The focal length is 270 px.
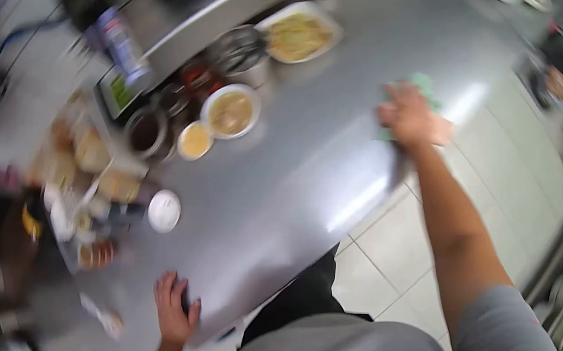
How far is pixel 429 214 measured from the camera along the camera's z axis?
14.31 inches

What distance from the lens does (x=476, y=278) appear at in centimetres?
21.9

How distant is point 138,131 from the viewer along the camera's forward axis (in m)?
0.50

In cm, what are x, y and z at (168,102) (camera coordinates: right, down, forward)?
(-22.4, -14.1, 48.9)

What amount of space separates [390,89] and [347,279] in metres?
1.03

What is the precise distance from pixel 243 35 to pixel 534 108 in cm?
191.2

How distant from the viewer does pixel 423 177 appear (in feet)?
1.32

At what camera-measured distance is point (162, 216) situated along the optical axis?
1.718 feet

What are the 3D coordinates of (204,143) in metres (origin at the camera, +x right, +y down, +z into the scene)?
(-0.154, -0.063, 0.523)

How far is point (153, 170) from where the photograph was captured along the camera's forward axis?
55.1cm

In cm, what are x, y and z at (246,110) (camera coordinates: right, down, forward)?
(-6.8, -12.2, 50.8)

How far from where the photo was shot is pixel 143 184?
554 millimetres

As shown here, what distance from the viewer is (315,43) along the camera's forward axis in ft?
1.73

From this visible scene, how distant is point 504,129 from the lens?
1291mm
